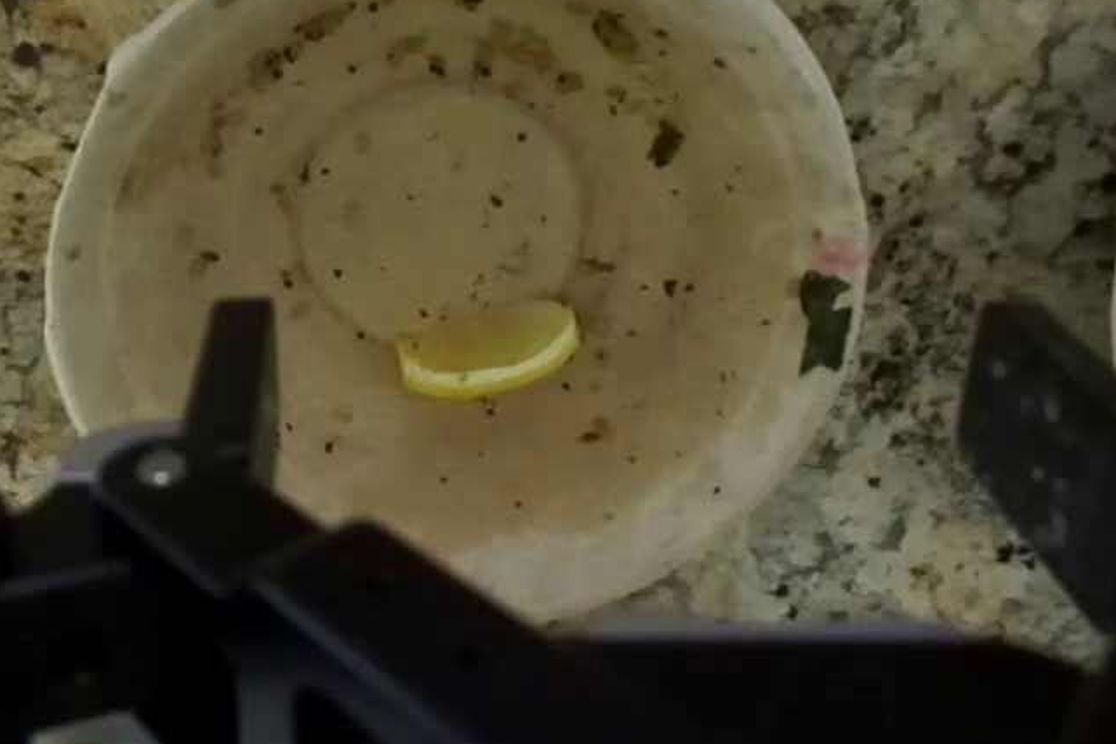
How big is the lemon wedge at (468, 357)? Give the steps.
True span ≈ 5.4 cm
Edge pixels: (400, 375), (577, 330)
Span in pixels = √((577 − 400)² + (375 − 330)²) = 183 px
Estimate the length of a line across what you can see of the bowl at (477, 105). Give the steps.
True span ≈ 20.0 cm
Edge pixels: (108, 66), (844, 371)
Span in pixels = √((844 − 108)² + (371 − 66)²) = 797 px
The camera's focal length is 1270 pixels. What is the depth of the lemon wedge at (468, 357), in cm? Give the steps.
Depth = focal length × true span / span in pixels = 1270 × 5.4 / 183 = 37.5 cm
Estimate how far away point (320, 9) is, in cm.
33.0
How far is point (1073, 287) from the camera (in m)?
0.40
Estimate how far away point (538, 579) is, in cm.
36.4
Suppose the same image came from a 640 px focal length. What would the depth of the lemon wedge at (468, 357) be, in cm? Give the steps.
Depth = focal length × true span / span in pixels = 640 × 5.4 / 183 = 18.9 cm
